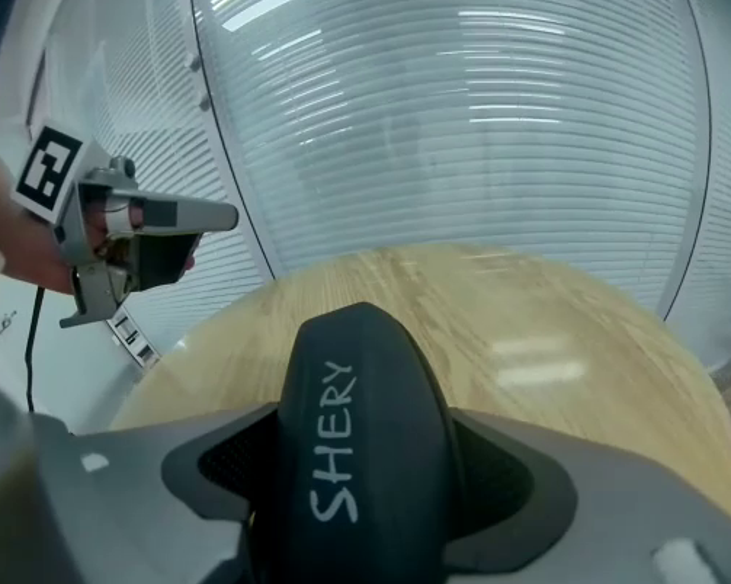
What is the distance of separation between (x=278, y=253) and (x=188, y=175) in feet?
0.986

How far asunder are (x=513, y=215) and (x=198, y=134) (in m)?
0.635

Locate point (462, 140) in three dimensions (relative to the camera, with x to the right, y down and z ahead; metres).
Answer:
(0.146, -0.228, 0.280)

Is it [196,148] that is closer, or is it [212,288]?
[196,148]

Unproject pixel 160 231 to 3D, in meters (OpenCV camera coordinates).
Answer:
(-0.155, -0.048, 0.127)

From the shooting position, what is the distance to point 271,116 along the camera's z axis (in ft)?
1.026

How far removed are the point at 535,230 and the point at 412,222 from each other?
0.717 ft

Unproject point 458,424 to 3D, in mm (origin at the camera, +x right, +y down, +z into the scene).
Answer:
(41, 58, 83)

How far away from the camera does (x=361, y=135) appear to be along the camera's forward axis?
309 millimetres

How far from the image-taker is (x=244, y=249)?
0.471m

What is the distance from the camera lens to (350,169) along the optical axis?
34.1 centimetres

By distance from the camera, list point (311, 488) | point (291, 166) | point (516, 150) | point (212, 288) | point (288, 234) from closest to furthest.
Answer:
point (311, 488) → point (516, 150) → point (291, 166) → point (288, 234) → point (212, 288)

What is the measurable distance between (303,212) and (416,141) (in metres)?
0.235

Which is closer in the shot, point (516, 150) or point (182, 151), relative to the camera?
point (516, 150)

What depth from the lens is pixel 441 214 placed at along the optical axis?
1.140ft

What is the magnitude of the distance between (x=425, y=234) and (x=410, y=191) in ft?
0.257

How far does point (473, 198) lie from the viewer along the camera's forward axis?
12.66 inches

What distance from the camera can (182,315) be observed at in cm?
66.9

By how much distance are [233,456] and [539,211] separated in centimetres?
45.9

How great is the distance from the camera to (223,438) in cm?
6.0

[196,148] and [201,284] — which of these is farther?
[201,284]

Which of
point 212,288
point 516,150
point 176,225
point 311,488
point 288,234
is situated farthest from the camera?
point 212,288

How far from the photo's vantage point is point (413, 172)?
322 mm
